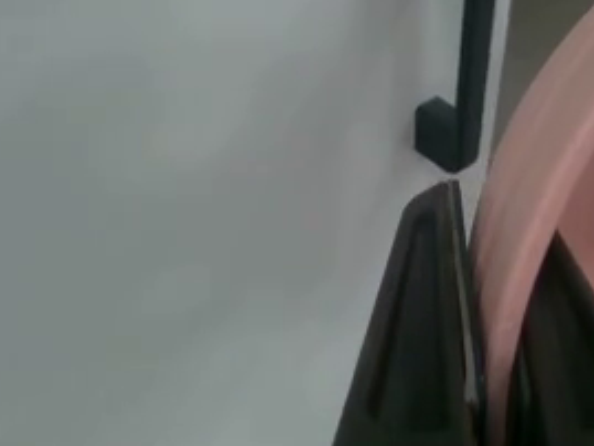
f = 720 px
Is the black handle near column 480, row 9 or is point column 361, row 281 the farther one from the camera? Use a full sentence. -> Between the black handle near column 480, row 9 and point column 361, row 281, the one lying at greater depth is point column 361, row 281.
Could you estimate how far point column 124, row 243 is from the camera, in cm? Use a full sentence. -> The estimated depth of point column 124, row 243 from the camera is 19.6 cm.
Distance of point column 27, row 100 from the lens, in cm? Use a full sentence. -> From where the picture was taken, point column 27, row 100 is about 15.8 cm away.
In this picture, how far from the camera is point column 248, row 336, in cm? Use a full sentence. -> The distance from the camera to point column 248, row 336 is 25.4 cm.
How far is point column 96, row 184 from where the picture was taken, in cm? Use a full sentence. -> Point column 96, row 184 has a depth from the camera of 18.0 cm.
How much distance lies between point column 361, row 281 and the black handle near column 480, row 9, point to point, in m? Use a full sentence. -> distance from point column 361, row 281 to the black handle near column 480, row 9 is roughly 0.113 m
